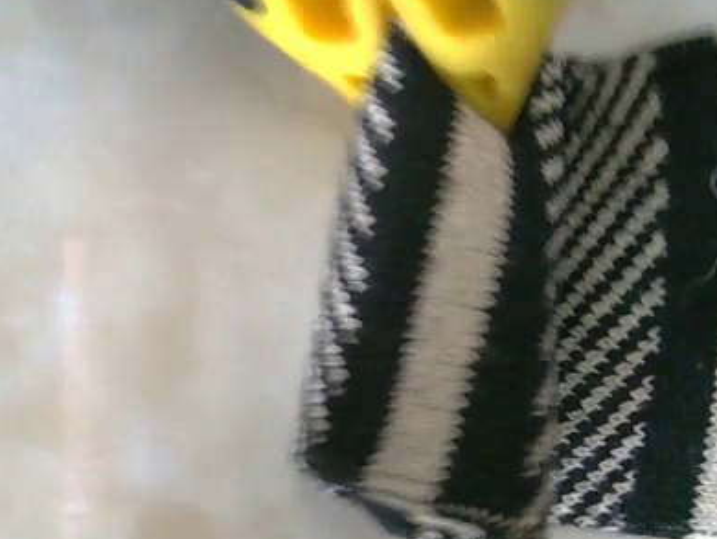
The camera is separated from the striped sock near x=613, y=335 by 4.9 in.
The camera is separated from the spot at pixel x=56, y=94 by 5.6 in.
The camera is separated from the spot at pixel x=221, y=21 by 5.8 in.
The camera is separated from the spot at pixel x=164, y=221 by 5.3 in.
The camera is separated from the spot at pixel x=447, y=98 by 4.0 in.
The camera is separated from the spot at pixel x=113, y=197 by 5.3 in.
